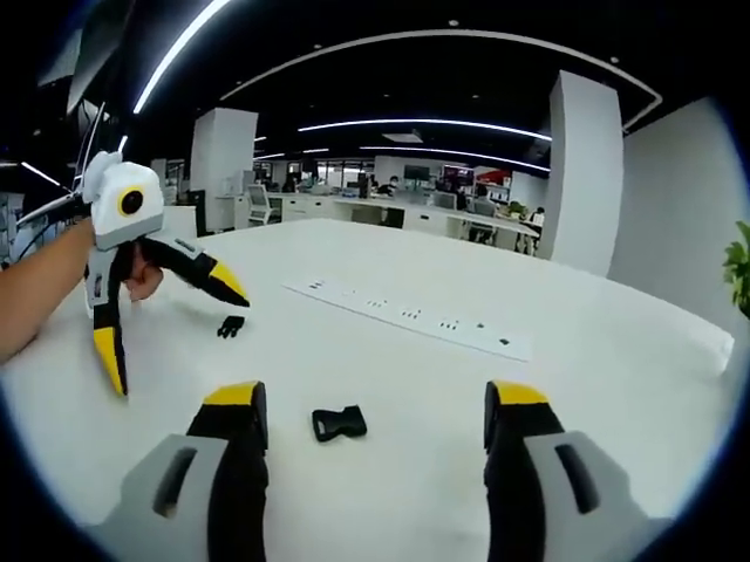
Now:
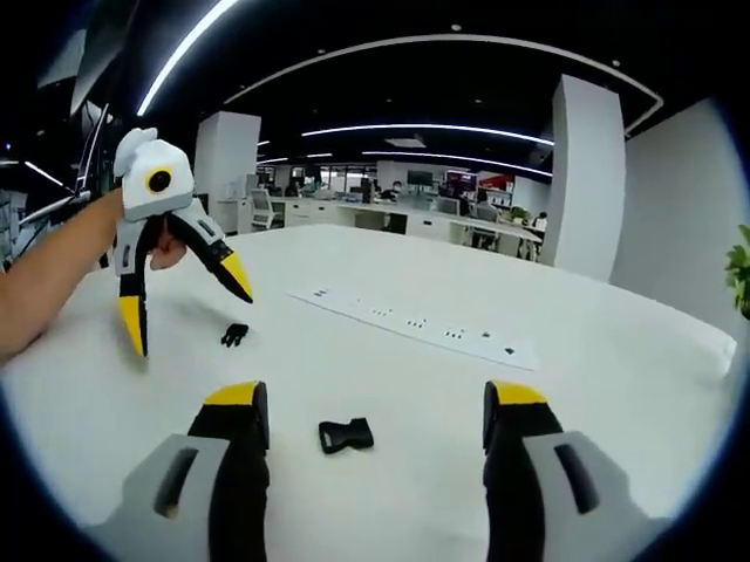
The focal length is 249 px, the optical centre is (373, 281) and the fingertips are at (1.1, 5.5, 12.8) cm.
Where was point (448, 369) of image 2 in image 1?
[442, 359]
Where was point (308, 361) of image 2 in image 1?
[303, 351]
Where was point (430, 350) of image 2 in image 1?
[425, 341]
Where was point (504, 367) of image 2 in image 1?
[499, 358]
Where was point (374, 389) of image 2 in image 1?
[368, 379]
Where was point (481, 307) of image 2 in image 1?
[476, 300]
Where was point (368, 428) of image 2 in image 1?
[360, 416]
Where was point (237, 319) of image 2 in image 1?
[233, 313]
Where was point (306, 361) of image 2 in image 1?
[301, 351]
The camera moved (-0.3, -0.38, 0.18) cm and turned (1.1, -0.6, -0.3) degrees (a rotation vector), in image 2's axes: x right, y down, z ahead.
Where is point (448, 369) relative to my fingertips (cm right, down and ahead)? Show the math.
In image 1: (442, 359)
Lens distortion: small
Corrected for the turn = (442, 359) rotated by (-1.1, 0.6, 0.3) degrees = (445, 365)
Parallax in y = 365 - 369 = -4 px, too small to triangulate
Depth by eye: about 19.2 cm
Right of the camera: about 6.2 cm
Down from the camera: about 7.4 cm
Offset = (right, down, depth) - fingertips = (6.2, 7.4, 19.2) - (1.1, 5.5, 12.8) = (5.1, 1.9, 6.4) cm
Between the fingers? no
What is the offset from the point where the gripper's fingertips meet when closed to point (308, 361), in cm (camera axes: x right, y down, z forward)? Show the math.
In image 1: (303, 351)
Lens distortion: small
Corrected for the turn = (303, 351) rotated by (-1.1, 0.6, 0.3) degrees = (305, 356)
Parallax in y = 356 - 361 = -5 px, too small to triangulate
Depth by eye: about 19.1 cm
Right of the camera: about -5.3 cm
Down from the camera: about 6.6 cm
Offset = (right, down, depth) - fingertips = (-5.3, 6.6, 19.1) - (1.1, 5.5, 12.8) = (-6.4, 1.1, 6.3) cm
Between the fingers? no
